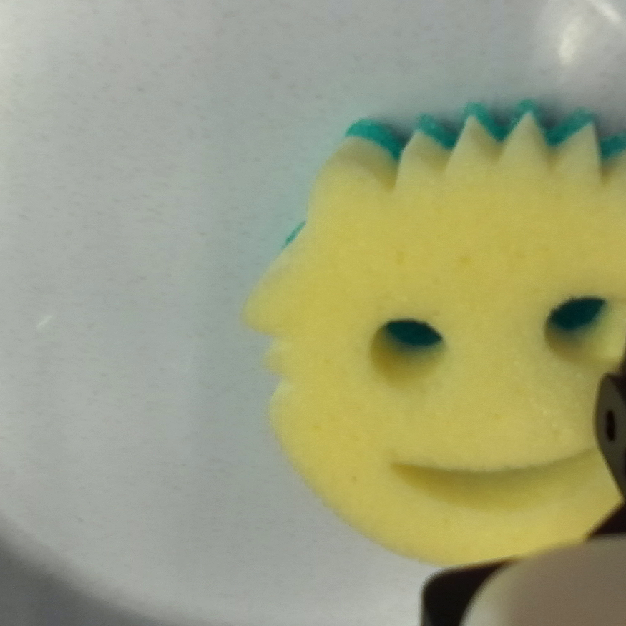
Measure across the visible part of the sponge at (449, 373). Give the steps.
Actual size ≈ 10.0 cm
Edge pixels: (360, 532), (591, 120)
Size in pixels = sqrt((591 - 360)^2 + (532 - 120)^2) = 472 px
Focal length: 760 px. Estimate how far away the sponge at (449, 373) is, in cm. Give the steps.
Depth = focal length * actual size / size in pixels = 760 * 10.0 / 472 = 16.1 cm
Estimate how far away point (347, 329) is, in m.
0.155
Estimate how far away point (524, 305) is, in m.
0.150
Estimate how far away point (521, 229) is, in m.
0.143
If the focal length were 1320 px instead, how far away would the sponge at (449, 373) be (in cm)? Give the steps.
Depth = focal length * actual size / size in pixels = 1320 * 10.0 / 472 = 28.0 cm
